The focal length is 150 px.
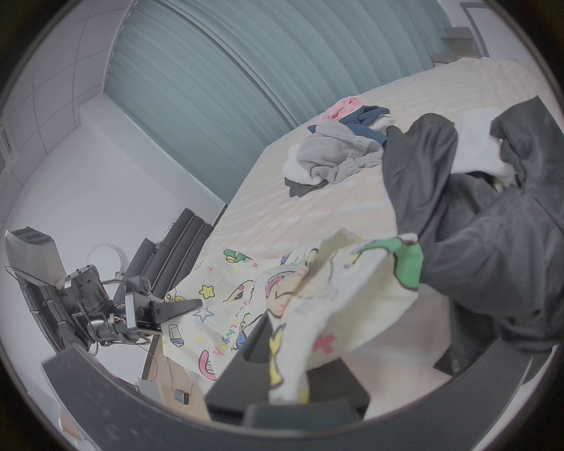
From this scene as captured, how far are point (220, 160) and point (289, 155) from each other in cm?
168.7

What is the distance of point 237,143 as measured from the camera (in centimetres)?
154.2

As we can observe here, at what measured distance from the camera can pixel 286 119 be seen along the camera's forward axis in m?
1.222

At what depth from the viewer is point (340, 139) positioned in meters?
0.317

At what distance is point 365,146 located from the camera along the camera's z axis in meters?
0.293

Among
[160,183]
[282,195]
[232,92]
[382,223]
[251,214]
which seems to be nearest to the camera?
[382,223]

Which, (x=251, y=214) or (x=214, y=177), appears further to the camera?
(x=214, y=177)

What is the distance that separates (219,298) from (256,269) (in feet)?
0.279

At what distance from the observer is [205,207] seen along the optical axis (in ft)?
7.041

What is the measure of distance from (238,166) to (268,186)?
1.404m

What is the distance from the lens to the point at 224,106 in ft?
3.955

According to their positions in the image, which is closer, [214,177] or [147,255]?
[147,255]

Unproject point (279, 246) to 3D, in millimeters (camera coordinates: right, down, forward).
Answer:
(-5, 47, 352)

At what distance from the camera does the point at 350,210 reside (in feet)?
0.918

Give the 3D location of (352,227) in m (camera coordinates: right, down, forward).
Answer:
(0.126, 0.003, 0.255)

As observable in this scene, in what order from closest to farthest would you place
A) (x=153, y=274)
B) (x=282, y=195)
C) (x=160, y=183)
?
(x=282, y=195) → (x=153, y=274) → (x=160, y=183)

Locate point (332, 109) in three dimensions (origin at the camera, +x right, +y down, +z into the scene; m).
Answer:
(0.162, -0.369, 0.398)

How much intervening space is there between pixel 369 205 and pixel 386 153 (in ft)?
0.445

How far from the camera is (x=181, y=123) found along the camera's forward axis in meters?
1.365

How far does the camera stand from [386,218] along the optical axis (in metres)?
0.218

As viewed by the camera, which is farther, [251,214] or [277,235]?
[251,214]

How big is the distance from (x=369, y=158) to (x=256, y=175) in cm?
70.5

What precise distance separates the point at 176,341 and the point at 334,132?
1.638ft
